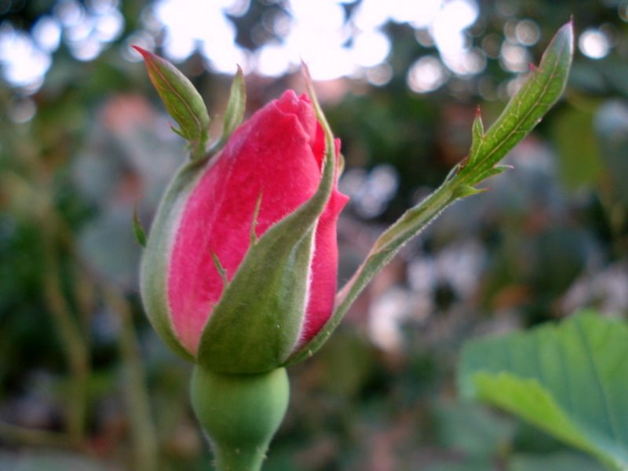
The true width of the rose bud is 0.7in.
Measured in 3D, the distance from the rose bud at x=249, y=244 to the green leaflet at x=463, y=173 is 0.8in.
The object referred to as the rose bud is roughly 1.0in long.
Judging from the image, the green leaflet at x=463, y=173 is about 1.6in long.
